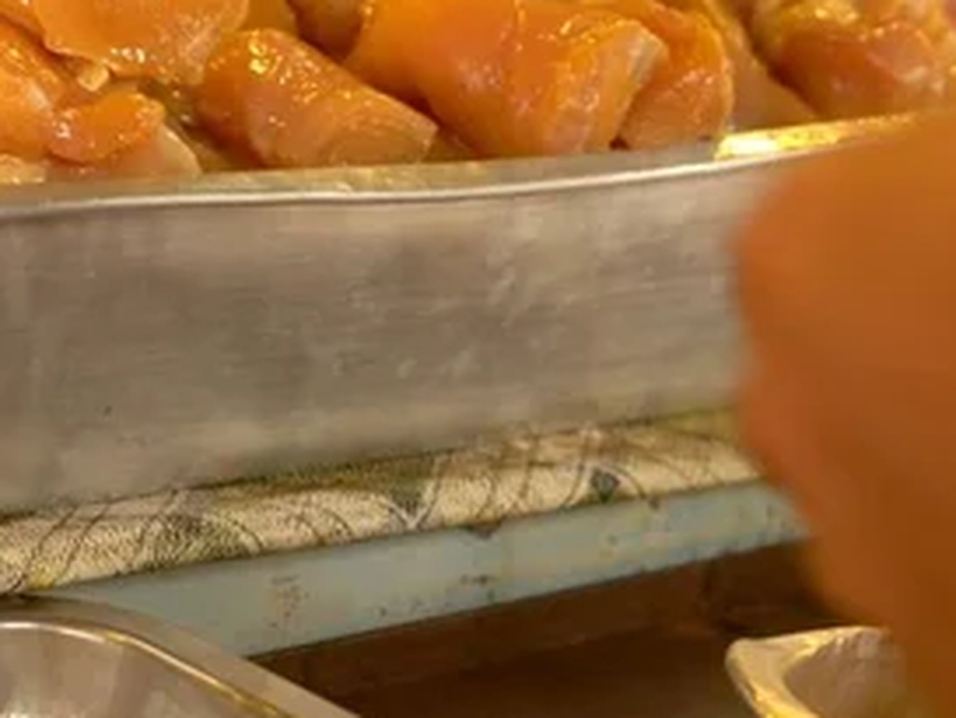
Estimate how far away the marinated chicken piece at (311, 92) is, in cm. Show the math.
Edge pixels: (224, 45), (422, 162)
Actual span ≈ 4.2 cm
Span in pixels = √((422 − 224)² + (162 − 45)²) = 230 px
Focal length ≈ 4920 px
Depth = focal length × actual span / span in pixels = 4920 × 4.2 / 230 = 89.8 cm
